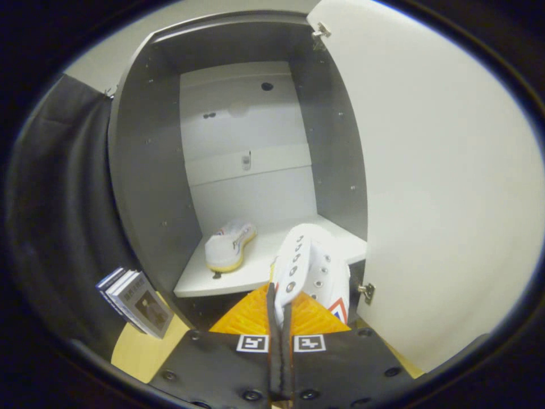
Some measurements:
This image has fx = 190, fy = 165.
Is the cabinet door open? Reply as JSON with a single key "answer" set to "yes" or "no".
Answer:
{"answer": "yes"}
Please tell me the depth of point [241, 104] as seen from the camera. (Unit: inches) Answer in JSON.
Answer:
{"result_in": 18.0}
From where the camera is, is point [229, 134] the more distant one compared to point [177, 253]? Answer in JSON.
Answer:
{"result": true}
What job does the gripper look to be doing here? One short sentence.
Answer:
It seems to be putting a pair of white shoes into a cabinet or taking them out.
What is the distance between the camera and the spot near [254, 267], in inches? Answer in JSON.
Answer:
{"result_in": 11.6}
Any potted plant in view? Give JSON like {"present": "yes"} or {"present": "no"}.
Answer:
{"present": "no"}
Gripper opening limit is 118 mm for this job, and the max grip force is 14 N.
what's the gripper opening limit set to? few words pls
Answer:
118 mm
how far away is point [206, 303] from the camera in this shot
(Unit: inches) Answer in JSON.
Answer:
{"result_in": 13.8}
